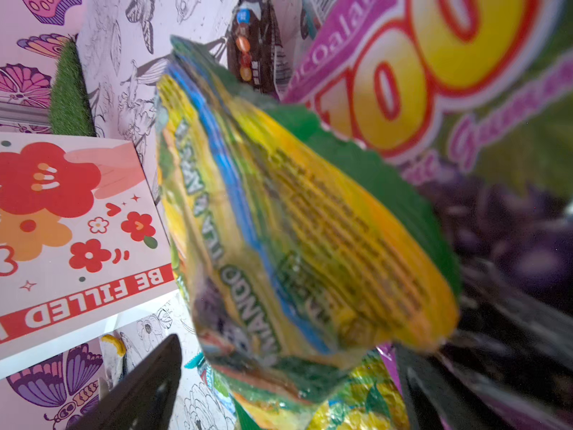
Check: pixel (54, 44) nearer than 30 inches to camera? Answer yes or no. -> yes
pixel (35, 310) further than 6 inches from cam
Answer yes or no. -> yes
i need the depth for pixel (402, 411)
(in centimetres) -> about 11.1 centimetres
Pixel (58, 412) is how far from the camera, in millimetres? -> about 561 millimetres
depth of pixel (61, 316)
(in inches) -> about 8.7 inches
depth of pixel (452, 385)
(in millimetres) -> about 68 millimetres
